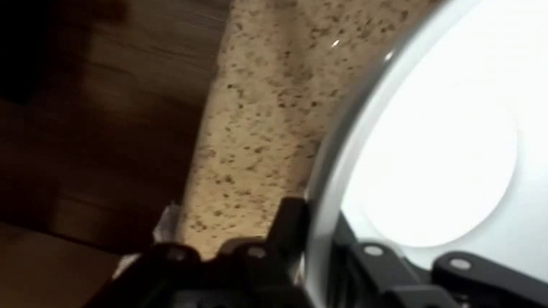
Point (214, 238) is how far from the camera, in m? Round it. 0.31 m
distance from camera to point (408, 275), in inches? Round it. 5 in
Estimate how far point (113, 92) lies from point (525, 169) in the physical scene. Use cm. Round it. 104 cm
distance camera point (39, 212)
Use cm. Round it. 118 cm
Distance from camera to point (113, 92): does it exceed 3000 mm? no
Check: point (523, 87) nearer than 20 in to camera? yes
